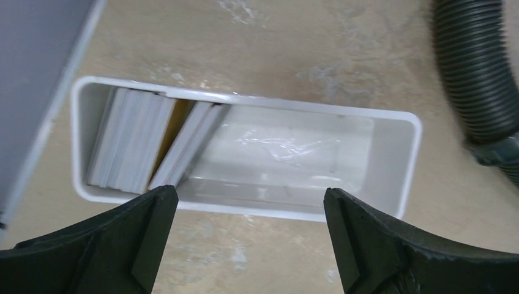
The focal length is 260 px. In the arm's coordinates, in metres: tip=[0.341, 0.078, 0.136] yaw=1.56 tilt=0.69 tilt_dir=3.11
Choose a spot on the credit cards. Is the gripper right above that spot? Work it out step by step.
Credit cards: at (131, 144)
Going straight down, the gripper lands at: (253, 155)
Offset right in the image ≈ -0.094 m
Offset up in the image ≈ 0.019 m
Image right, in the arm's axes = (cos(yaw), sin(yaw)) = (cos(1.56), sin(1.56)) = (0.011, 1.000)
Image up, in the arm's axes = (-sin(yaw), cos(yaw)) = (-1.000, 0.011)
Move = offset right × image right + offset up × image up = -0.094 × (0.011, 1.000) + 0.019 × (-1.000, 0.011) = (-0.020, -0.094) m
Goal = tip + move = (0.341, 0.078) + (-0.020, -0.094) = (0.321, -0.016) m
Distance to move = √((-0.020)² + (-0.094)²) = 0.096 m
Lined up (within 0.02 m)? 0.096 ≥ 0.02, so no
